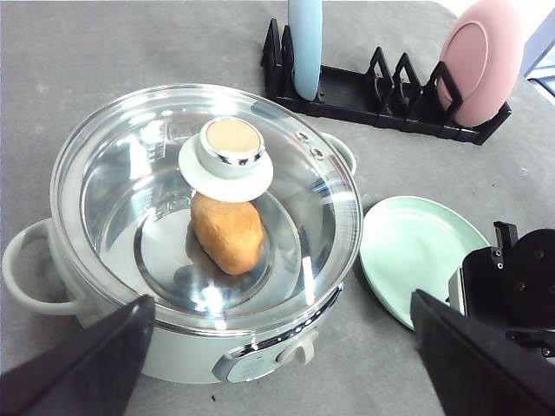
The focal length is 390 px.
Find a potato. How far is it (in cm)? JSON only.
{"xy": [228, 229], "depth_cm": 34.1}
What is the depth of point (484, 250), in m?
0.32
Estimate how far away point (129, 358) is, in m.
0.11
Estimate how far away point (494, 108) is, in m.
0.62
